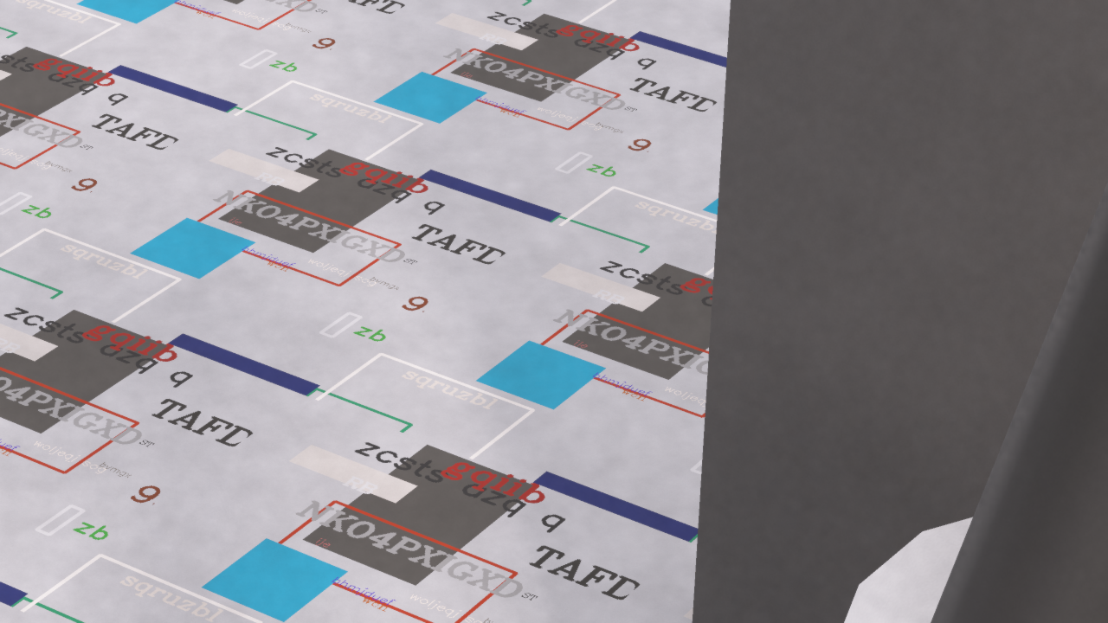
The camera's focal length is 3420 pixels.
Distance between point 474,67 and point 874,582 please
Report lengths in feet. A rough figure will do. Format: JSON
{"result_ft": 8}

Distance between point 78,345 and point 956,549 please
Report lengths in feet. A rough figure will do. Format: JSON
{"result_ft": 7}

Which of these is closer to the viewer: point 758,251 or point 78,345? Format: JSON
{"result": "point 758,251"}

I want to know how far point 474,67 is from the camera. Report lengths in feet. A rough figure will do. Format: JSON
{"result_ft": 10}

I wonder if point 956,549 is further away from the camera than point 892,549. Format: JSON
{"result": false}

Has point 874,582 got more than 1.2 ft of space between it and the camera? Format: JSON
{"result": true}

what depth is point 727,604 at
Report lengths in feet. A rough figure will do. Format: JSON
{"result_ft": 6}

